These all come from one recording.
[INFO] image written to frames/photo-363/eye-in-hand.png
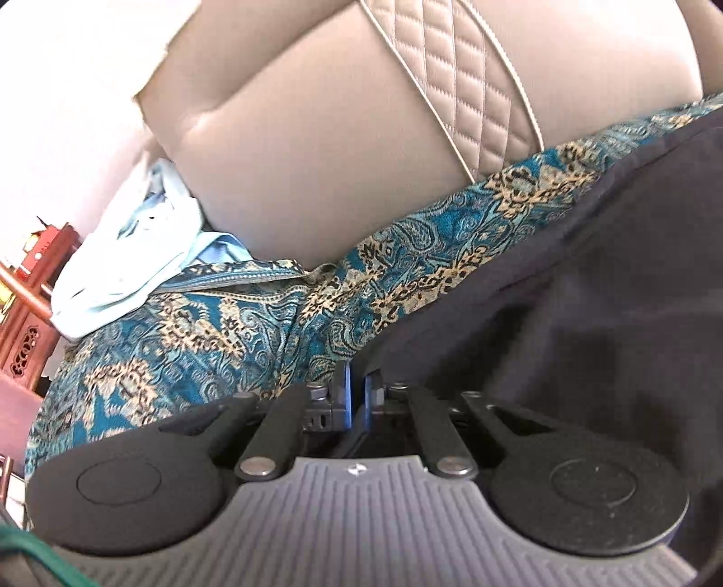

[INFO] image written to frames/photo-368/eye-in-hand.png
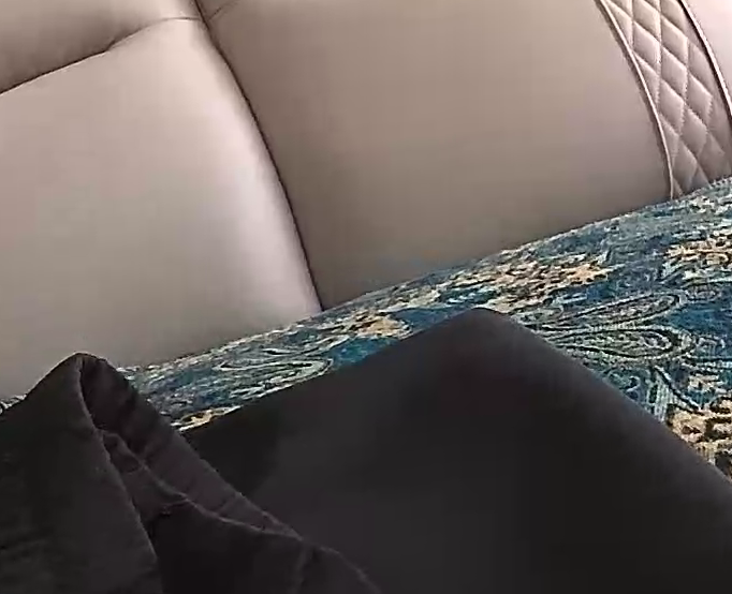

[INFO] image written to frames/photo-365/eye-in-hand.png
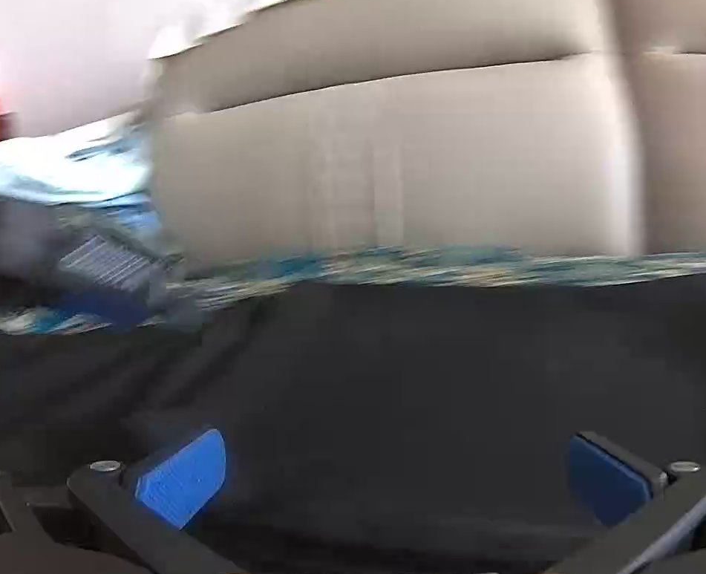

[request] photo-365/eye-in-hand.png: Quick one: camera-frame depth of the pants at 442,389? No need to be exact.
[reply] ~27 centimetres
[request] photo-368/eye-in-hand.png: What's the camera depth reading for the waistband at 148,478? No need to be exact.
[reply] ~17 centimetres
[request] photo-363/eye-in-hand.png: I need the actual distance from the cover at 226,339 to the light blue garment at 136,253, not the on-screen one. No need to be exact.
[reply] ~21 centimetres
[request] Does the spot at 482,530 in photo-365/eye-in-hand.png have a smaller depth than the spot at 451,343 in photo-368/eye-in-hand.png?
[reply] Yes
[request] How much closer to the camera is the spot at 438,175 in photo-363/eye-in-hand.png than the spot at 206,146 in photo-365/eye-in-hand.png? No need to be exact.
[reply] 44 centimetres
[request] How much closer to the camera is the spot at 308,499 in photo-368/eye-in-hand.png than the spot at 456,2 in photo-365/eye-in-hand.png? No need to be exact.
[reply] 43 centimetres
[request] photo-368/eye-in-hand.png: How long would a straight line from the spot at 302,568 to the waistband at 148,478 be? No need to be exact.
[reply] ~5 centimetres
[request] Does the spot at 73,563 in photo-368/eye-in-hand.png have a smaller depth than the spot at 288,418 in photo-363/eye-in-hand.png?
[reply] No
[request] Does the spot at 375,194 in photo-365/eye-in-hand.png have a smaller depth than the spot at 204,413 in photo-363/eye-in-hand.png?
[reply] No
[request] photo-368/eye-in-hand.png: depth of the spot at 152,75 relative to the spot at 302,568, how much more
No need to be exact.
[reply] ~43 centimetres
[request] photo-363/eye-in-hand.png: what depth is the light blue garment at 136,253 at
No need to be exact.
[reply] ~40 centimetres
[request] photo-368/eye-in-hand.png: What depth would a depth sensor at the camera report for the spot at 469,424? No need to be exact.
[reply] ~23 centimetres
